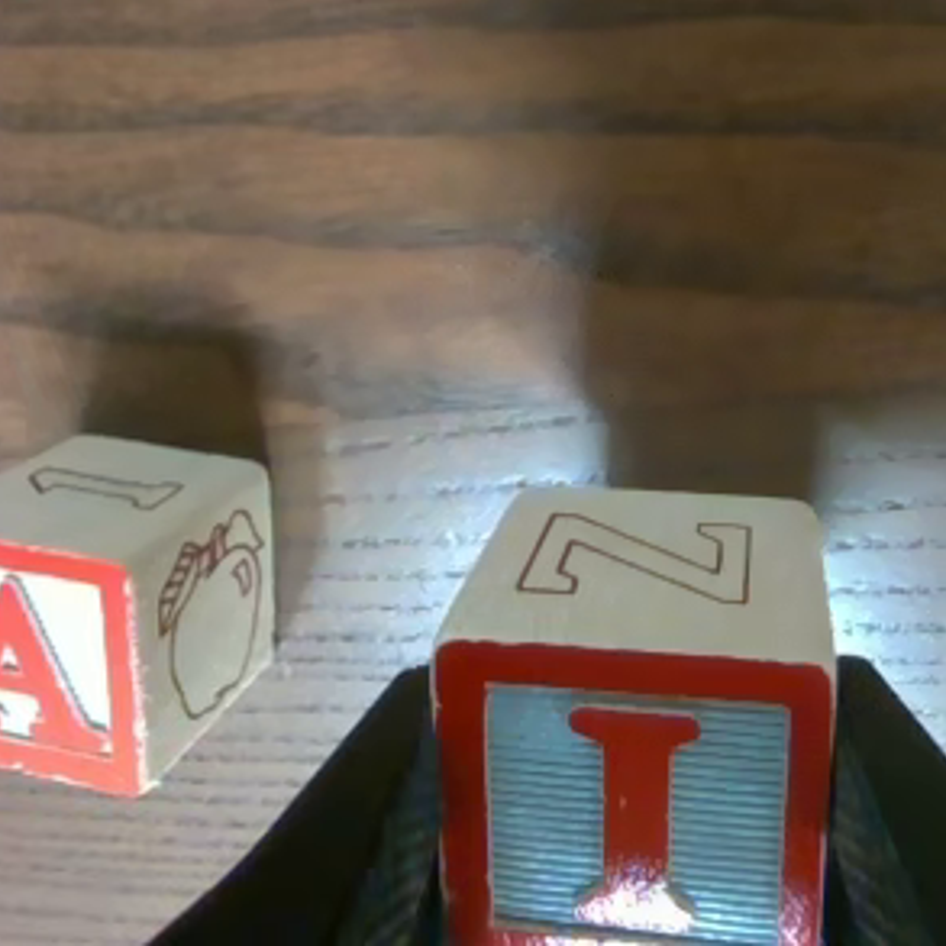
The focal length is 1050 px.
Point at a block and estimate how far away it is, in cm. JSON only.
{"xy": [634, 669], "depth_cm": 7.7}
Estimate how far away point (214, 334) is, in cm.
13.5
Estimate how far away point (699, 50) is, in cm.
11.4
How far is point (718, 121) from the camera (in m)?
0.12
